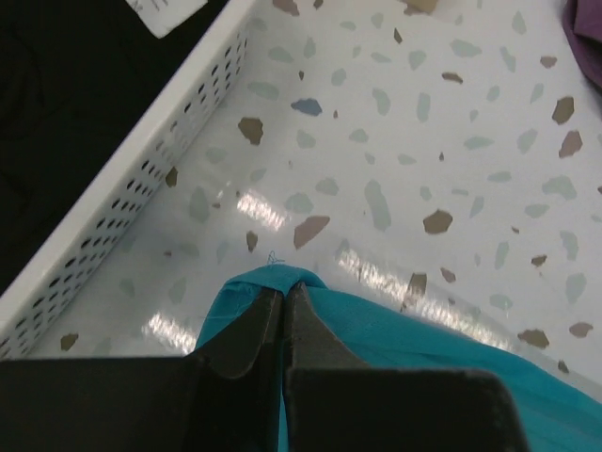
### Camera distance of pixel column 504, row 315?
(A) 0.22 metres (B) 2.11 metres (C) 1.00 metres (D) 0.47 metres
A

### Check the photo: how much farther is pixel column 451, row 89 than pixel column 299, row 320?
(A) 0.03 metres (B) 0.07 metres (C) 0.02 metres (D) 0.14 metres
D

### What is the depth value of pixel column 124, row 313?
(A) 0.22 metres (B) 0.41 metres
A

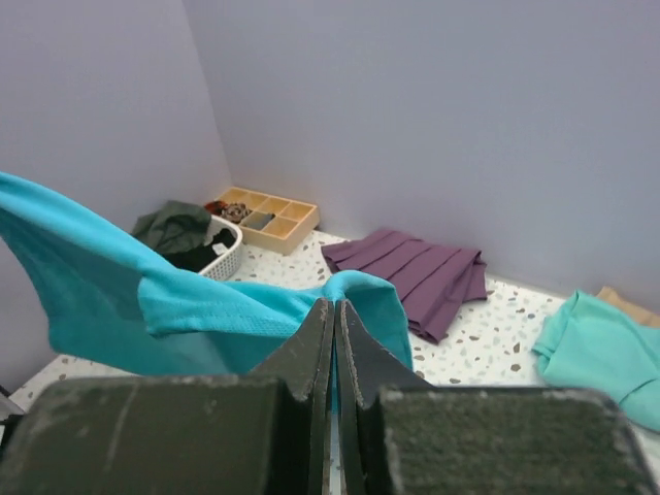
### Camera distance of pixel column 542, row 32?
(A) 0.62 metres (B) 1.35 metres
A

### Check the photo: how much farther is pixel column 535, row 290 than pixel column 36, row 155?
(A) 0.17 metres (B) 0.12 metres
B

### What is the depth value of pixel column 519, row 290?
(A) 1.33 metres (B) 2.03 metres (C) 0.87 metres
C

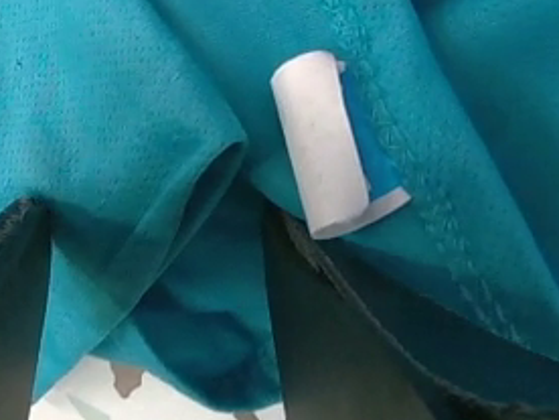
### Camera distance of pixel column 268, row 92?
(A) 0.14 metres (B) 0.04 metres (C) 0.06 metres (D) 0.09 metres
A

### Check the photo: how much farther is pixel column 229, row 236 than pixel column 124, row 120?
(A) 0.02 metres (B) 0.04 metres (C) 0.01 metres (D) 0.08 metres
A

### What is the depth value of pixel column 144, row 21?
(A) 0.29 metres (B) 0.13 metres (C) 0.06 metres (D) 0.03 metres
B

